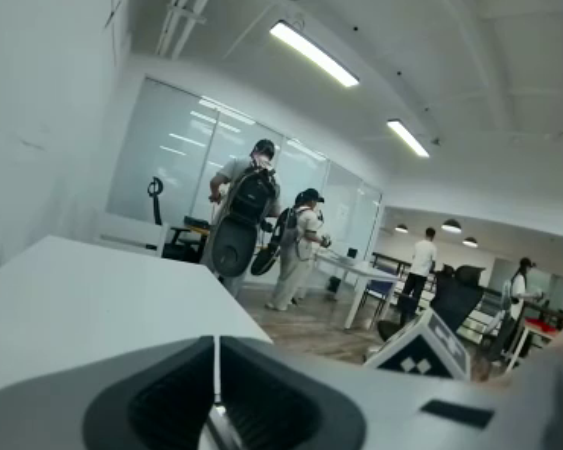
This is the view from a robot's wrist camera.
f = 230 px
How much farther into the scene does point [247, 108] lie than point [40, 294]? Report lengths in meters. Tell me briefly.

Behind point [40, 294], at a greater camera distance, sits point [247, 108], by 2.59 metres.

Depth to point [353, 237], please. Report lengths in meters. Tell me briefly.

From the viewpoint of this photo, point [353, 237] is 4.64 metres away.

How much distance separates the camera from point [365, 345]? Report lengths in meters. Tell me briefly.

The distance between the lens and point [365, 345] is 2.38 metres.

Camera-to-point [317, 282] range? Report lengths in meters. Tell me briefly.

The camera sees point [317, 282] at a depth of 4.25 metres.

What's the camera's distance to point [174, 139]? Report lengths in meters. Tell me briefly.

The camera is separated from point [174, 139] by 2.35 metres.

